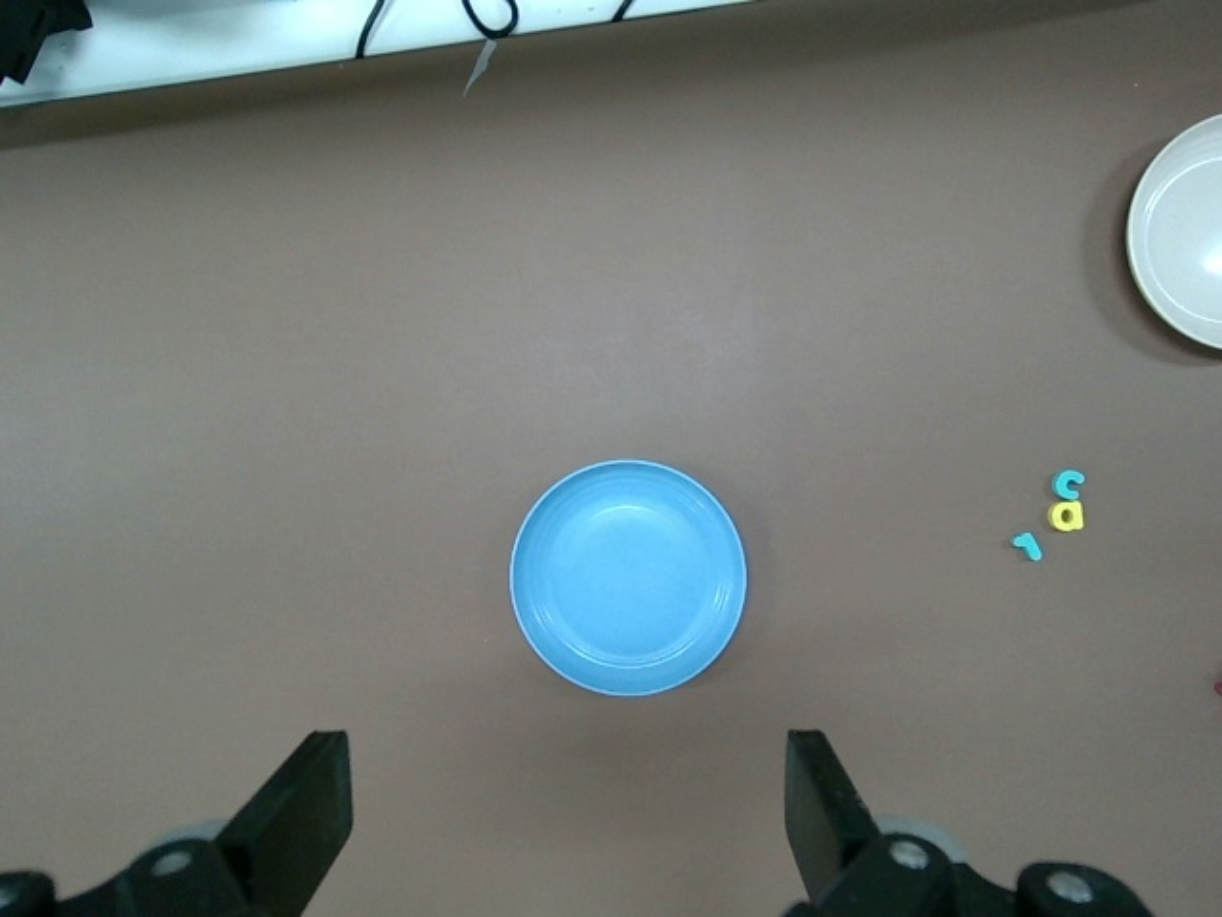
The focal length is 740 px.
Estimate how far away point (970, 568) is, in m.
0.63
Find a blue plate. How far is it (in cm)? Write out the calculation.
Pixel: (629, 577)
Edge pixels: (508, 578), (747, 578)
Span in pixels = 747 - 508 = 239 px
Actual span: about 19.9 cm
Distance = focal length * actual span / span in pixels = 740 * 19.9 / 239 = 61.6 cm
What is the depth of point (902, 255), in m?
0.63
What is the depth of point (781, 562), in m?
0.63
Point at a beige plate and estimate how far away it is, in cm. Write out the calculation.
Pixel: (1184, 230)
Edge pixels: (1173, 140), (1173, 327)
Span in pixels = 327 - 140 = 187 px
Actual span: about 15.4 cm
Distance = focal length * actual span / span in pixels = 740 * 15.4 / 187 = 60.9 cm
